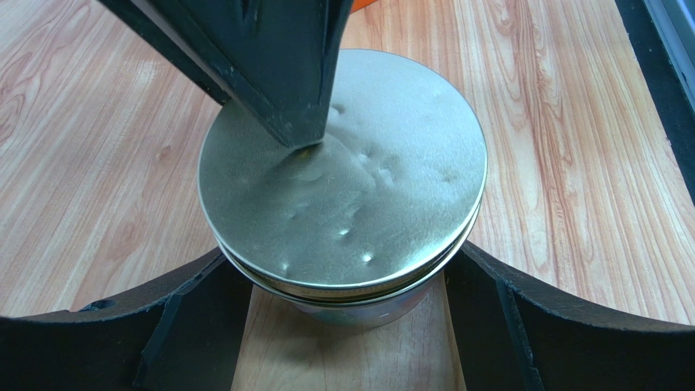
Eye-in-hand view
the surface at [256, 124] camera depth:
10.4 cm
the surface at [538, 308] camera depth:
7.5 cm
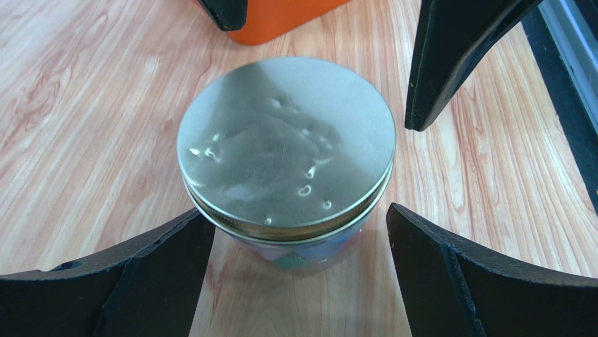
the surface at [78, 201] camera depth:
17.9 cm
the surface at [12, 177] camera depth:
18.9 cm
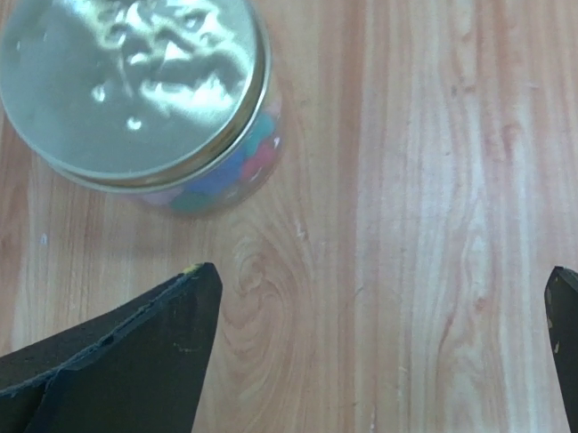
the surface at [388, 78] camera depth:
24.8 cm
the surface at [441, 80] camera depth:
24.5 cm
